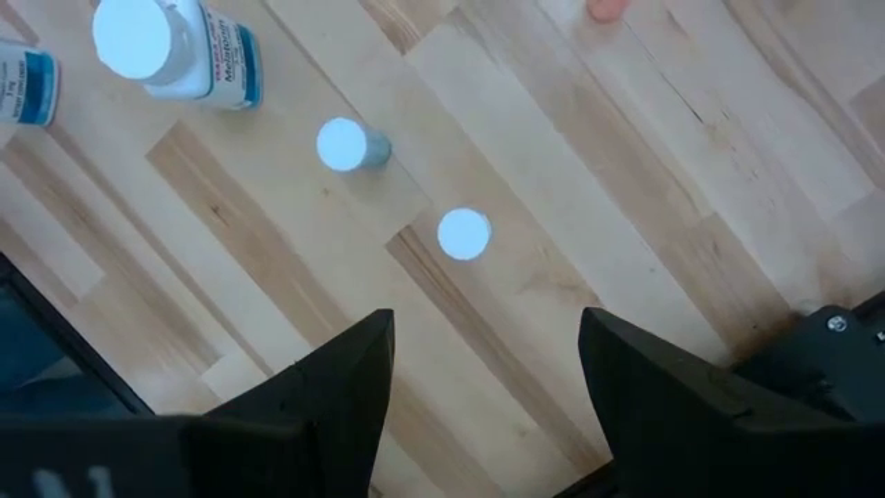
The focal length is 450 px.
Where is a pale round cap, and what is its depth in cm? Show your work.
Pixel: (465, 227)
Edge pixels: (452, 257), (475, 210)
Apparent size = √((475 − 452)² + (257 − 210)²) = 52 px
Actual size ≈ 2.7 cm
Depth = focal length × actual size / apparent size = 450 × 2.7 / 52 = 23.4 cm
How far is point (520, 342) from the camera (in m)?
0.300
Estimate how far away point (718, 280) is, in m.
0.278
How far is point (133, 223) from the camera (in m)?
0.315
